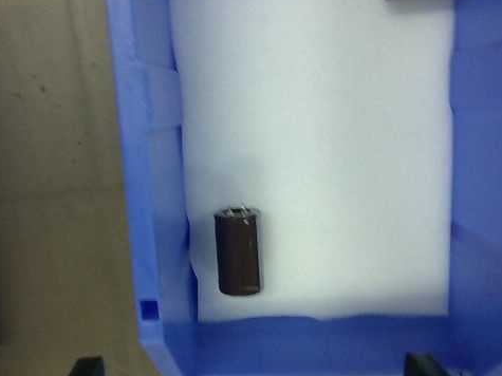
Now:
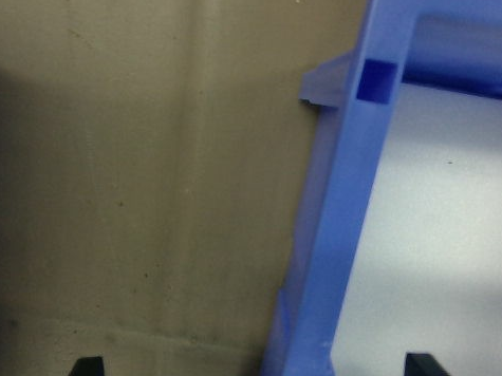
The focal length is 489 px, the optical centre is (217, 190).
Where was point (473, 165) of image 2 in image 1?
out of view
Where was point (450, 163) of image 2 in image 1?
out of view
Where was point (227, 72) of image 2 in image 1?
out of view
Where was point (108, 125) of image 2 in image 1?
[15, 27]
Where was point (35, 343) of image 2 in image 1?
[9, 224]
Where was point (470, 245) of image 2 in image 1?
[303, 30]
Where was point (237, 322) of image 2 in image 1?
hidden
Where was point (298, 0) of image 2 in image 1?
out of view
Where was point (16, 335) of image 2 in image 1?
out of view
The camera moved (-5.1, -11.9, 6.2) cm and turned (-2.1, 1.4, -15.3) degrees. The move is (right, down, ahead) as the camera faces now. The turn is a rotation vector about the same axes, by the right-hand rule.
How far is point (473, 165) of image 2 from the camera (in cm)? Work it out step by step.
In image 1: out of view, so can't triangulate
Estimated depth ≈ 22.7 cm
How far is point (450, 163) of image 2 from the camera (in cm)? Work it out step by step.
In image 1: out of view, so can't triangulate
Estimated depth ≈ 22.7 cm
